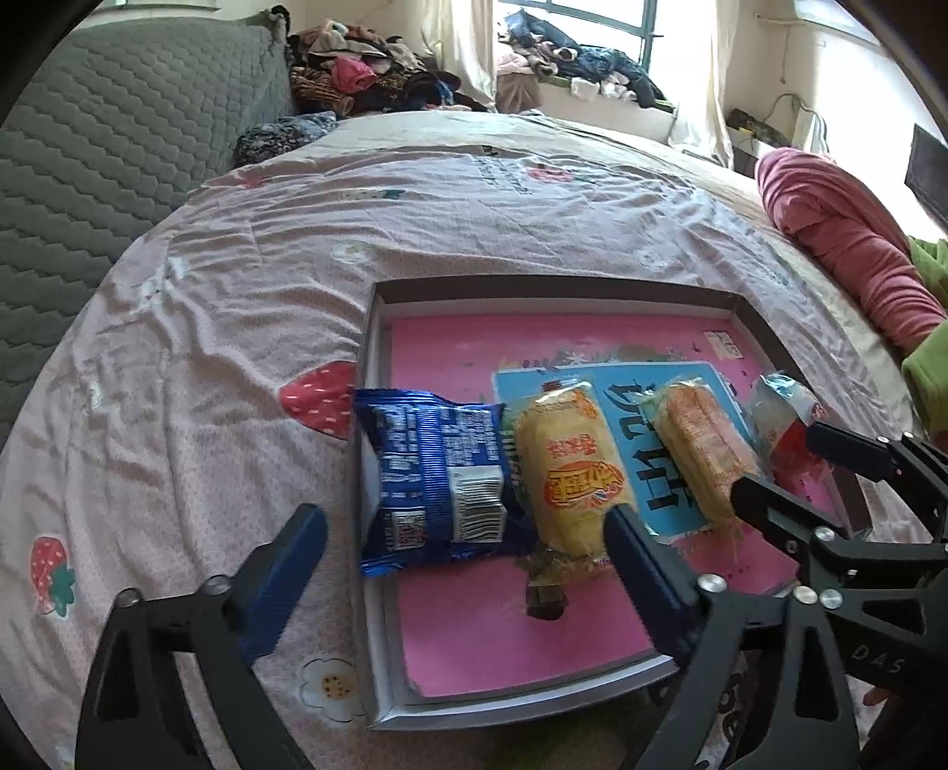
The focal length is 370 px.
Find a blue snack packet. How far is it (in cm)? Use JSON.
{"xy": [445, 493], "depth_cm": 13.3}
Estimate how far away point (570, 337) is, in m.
0.231
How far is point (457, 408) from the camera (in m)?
0.157
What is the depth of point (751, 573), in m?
0.136
